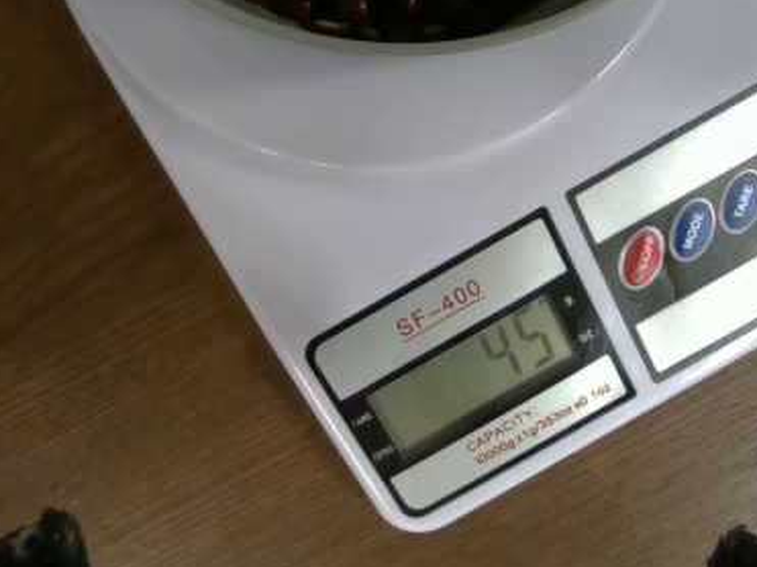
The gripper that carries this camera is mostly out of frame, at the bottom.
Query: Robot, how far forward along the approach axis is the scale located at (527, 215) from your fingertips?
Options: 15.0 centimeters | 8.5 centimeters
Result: 8.5 centimeters
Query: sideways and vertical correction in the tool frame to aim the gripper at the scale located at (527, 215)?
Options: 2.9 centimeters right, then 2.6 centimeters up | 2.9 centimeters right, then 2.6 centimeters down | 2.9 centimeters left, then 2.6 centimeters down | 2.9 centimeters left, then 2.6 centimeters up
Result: 2.9 centimeters right, then 2.6 centimeters up
